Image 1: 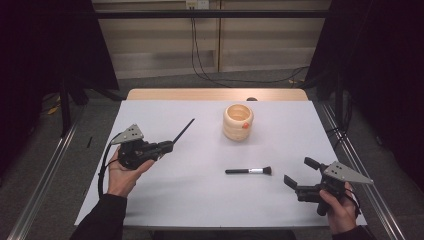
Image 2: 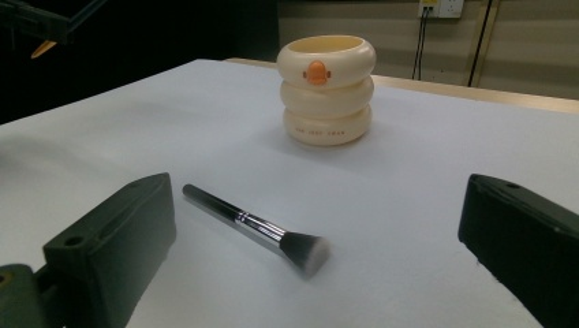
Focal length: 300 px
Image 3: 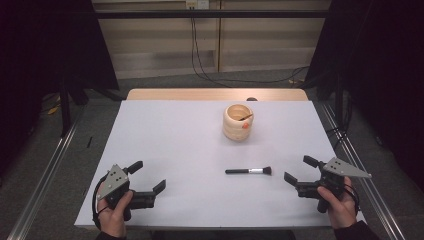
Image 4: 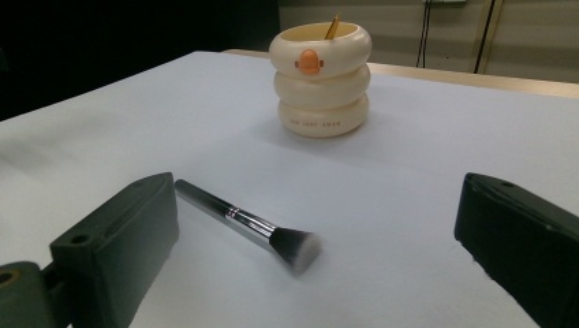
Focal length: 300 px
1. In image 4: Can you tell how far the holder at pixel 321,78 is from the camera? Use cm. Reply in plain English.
That's 27.4cm.
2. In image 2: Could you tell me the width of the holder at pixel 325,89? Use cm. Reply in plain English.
Roughly 9.6cm.
